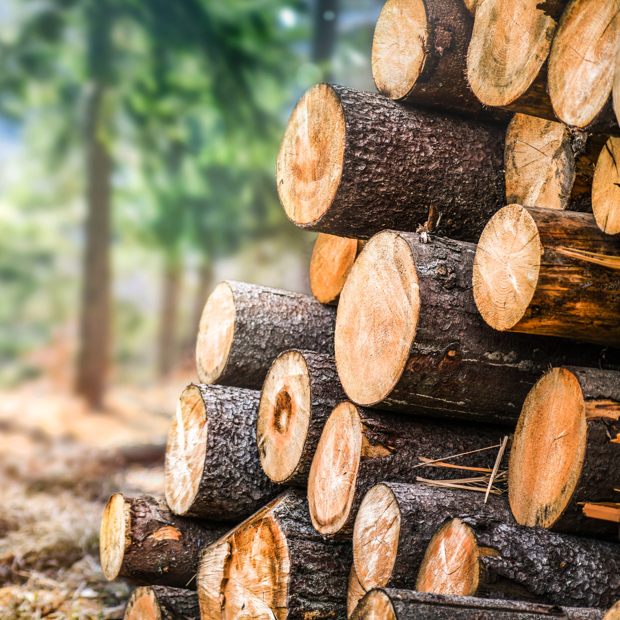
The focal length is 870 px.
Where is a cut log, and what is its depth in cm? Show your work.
Pixel: (437, 336)
Endpoints: (340, 296), (618, 368)
Apparent size = sqrt((618 - 340)^2 + (368 - 296)^2) = 287 px
Actual size: about 50.0 cm
Depth = focal length * actual size / apparent size = 870 * 50.0 / 287 = 151.6 cm
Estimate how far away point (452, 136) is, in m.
1.70
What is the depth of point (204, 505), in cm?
182.7
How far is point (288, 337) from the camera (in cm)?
202.1
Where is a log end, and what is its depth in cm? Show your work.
Pixel: (376, 319)
Endpoints: (362, 404), (391, 230)
Apparent size = sqrt((391 - 362)^2 + (404 - 230)^2) = 176 px
Actual size: about 31.2 cm
Depth = focal length * actual size / apparent size = 870 * 31.2 / 176 = 154.2 cm
